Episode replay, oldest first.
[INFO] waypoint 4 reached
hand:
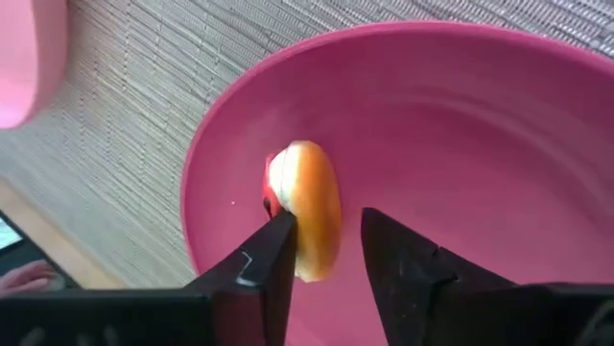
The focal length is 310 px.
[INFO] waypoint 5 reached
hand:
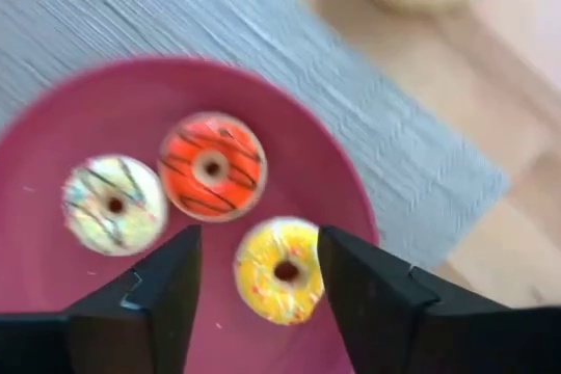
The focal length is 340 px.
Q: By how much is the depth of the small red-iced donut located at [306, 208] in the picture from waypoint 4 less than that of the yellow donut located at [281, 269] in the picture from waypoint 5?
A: 6.7 cm
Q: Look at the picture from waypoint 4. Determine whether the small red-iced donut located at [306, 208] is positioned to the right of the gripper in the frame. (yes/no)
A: No
